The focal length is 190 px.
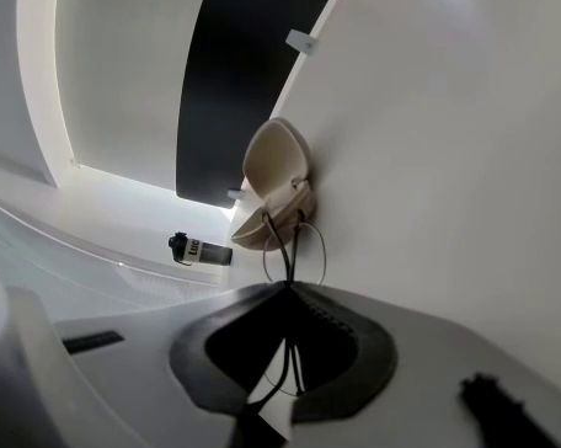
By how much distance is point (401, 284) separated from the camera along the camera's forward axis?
0.088 meters

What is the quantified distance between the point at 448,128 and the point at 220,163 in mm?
591

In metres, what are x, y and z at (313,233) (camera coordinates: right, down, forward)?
(0.031, 0.009, 0.179)

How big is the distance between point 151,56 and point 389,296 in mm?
825

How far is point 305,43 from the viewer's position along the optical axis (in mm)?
281

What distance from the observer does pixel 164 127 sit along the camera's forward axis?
613 millimetres

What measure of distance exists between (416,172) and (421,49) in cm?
9.2

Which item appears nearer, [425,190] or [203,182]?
[425,190]

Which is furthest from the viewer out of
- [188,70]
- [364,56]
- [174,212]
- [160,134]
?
[174,212]

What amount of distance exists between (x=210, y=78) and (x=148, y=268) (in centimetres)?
79.7

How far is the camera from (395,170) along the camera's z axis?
0.099m

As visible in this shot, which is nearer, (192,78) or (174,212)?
(192,78)

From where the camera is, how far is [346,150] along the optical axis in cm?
14.9

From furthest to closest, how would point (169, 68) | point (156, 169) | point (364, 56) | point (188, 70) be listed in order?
1. point (156, 169)
2. point (169, 68)
3. point (188, 70)
4. point (364, 56)

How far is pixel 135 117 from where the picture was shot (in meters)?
0.564

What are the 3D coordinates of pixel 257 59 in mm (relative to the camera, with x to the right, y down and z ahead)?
(-57, -364, 317)

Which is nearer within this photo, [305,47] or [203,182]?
[305,47]

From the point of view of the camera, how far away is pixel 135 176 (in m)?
0.806

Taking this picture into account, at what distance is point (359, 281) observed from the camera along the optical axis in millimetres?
117

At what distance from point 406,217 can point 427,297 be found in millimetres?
43

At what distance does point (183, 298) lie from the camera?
2.514 feet

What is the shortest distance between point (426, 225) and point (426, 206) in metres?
0.010

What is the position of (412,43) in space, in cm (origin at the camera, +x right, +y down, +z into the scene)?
(9.8, -12.7, 7.7)
